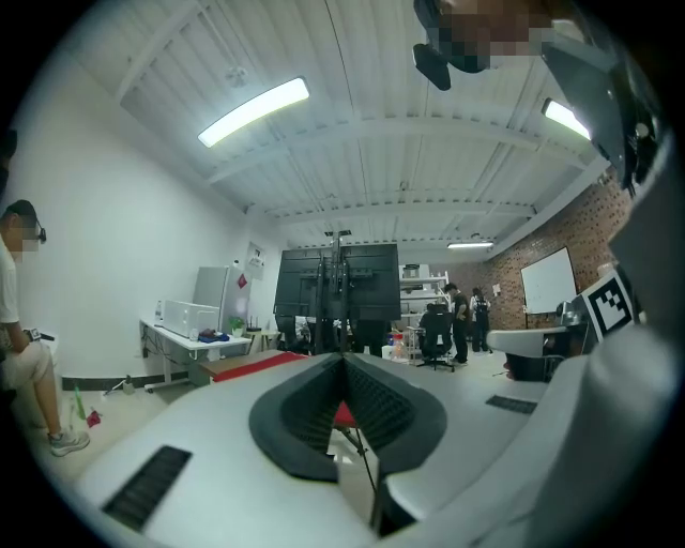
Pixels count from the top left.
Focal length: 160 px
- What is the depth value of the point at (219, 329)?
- Roughly 154.5 centimeters from the viewpoint.
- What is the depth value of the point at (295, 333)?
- Roughly 310.8 centimeters from the viewpoint.
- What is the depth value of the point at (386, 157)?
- Roughly 193.4 centimeters from the viewpoint.
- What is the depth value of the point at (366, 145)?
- Roughly 176.1 centimeters from the viewpoint.
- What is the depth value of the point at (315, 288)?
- Roughly 154.5 centimeters from the viewpoint.
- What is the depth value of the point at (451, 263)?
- Roughly 447.5 centimeters from the viewpoint.
